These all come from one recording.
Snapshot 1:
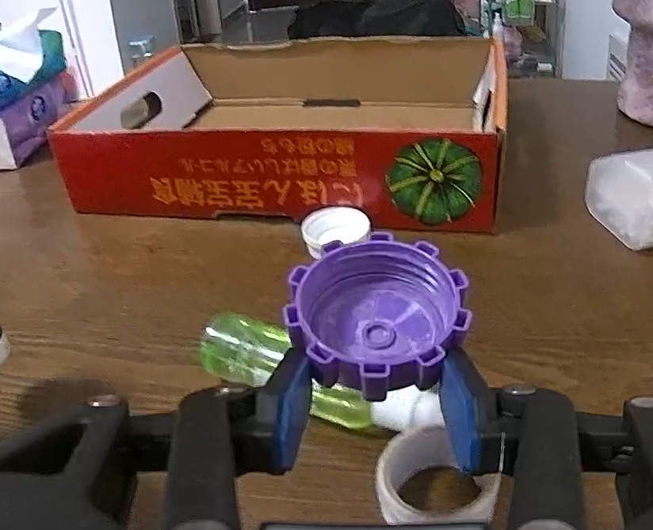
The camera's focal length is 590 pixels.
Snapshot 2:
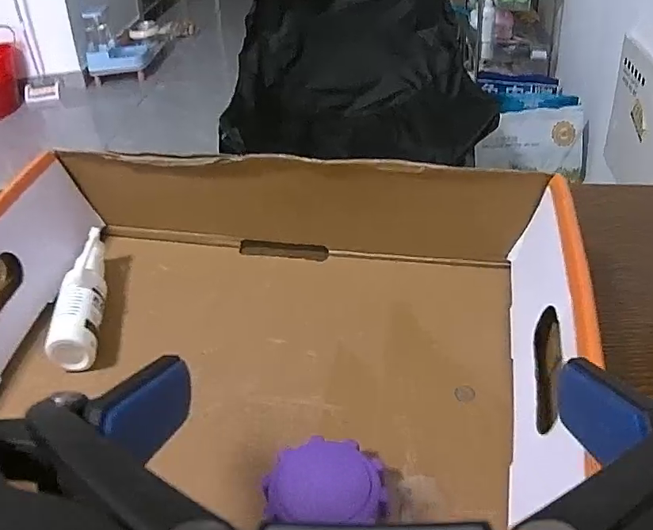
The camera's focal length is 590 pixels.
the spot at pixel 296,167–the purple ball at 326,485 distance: 18.7 centimeters
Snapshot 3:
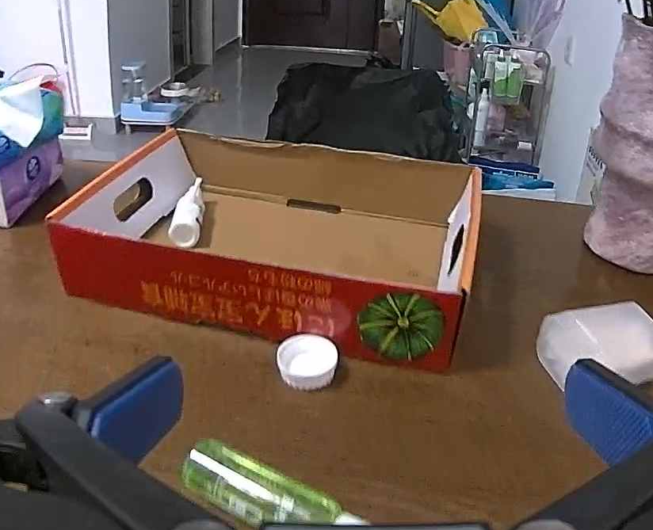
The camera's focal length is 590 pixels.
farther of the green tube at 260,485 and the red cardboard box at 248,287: the red cardboard box
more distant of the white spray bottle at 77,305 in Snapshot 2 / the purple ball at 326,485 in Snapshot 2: the white spray bottle
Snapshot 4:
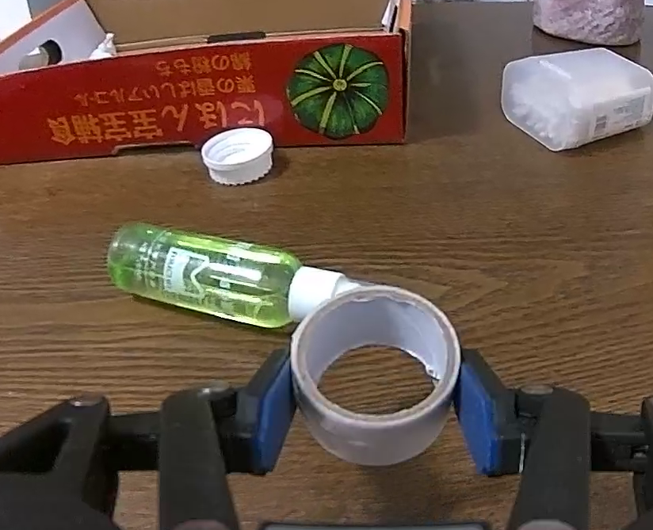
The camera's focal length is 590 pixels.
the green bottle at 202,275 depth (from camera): 23.4 centimeters
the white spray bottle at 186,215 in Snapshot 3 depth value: 55.4 centimeters
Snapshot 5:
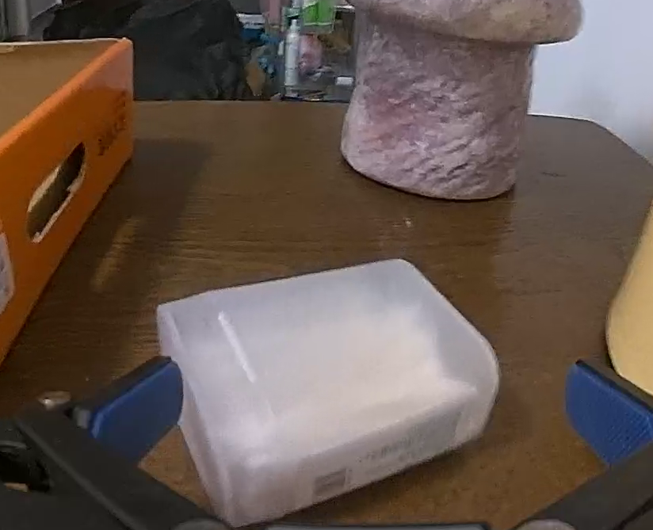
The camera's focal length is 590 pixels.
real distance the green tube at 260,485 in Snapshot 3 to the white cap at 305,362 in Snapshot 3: 11.9 centimeters
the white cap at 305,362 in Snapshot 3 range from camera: 40.5 centimeters
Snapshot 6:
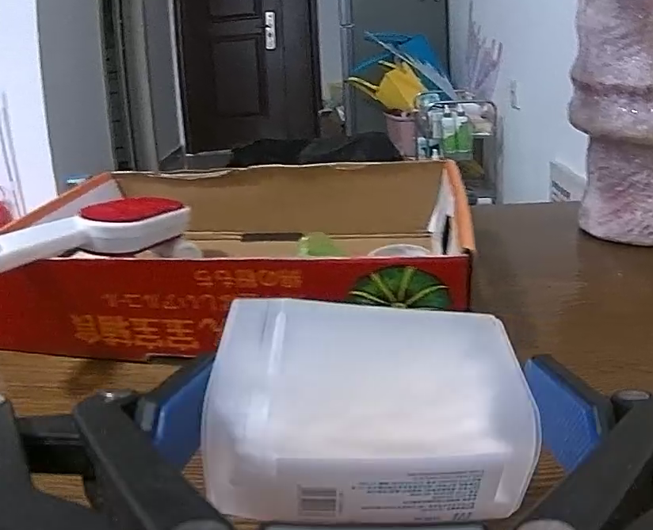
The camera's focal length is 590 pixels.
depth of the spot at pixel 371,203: 53.3 centimeters
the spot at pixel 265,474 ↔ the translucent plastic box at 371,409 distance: 2.7 centimeters
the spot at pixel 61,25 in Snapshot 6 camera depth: 271.2 centimeters
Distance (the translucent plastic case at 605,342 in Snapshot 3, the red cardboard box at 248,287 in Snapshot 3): 25.7 centimeters
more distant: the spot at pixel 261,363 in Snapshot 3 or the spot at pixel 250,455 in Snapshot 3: the spot at pixel 261,363 in Snapshot 3
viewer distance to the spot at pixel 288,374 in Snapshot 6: 13.1 centimeters
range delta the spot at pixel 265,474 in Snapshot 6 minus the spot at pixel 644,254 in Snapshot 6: -34.8 centimeters
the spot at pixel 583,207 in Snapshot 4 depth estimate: 29.3 centimeters
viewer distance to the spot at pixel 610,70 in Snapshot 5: 56.7 centimeters
